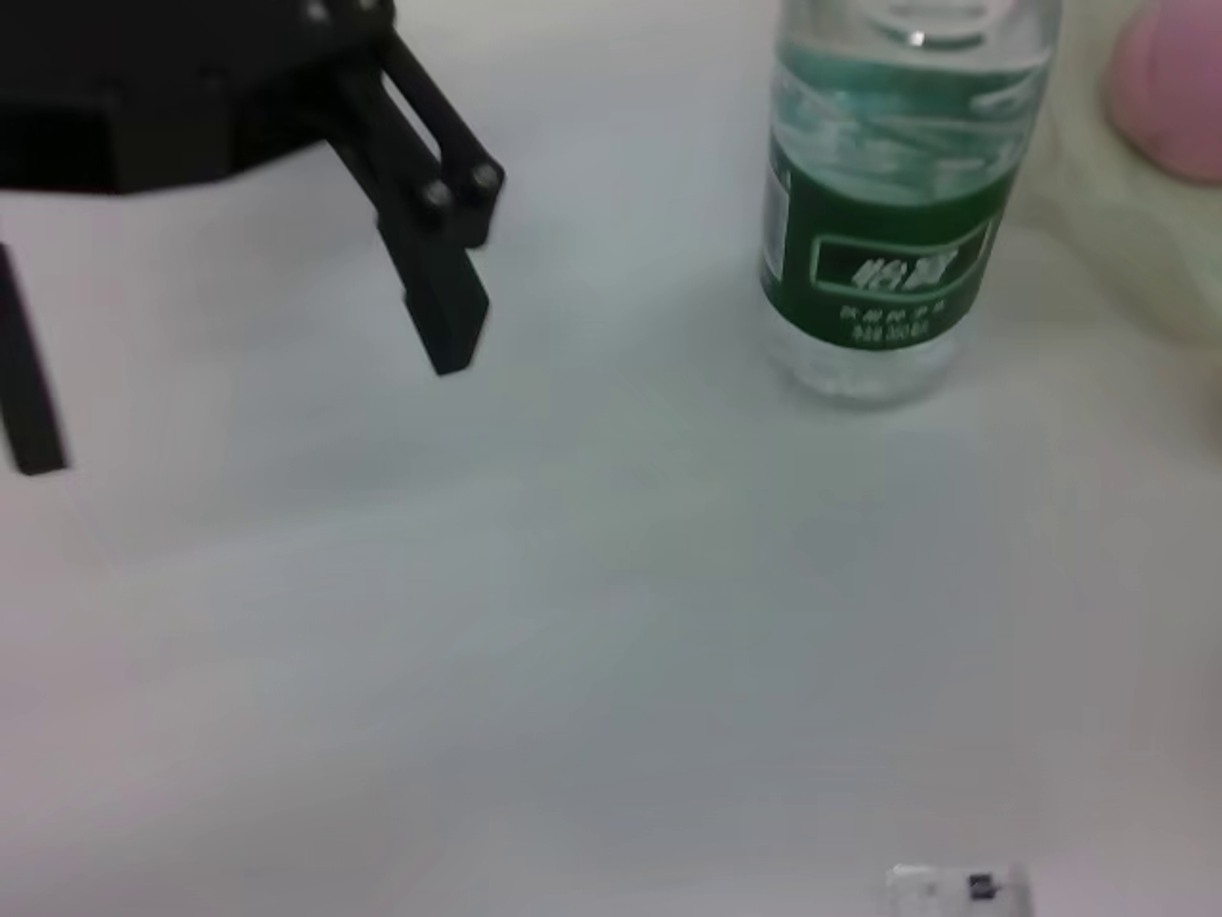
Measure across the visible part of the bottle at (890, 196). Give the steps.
Real size ≈ 5.5 cm
Edge pixels: (768, 188), (1004, 205)
Apparent size = sqrt((1004 - 768)^2 + (205 - 188)^2) = 237 px
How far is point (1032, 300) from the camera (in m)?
0.343
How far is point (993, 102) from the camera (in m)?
0.243
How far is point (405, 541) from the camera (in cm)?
30.8
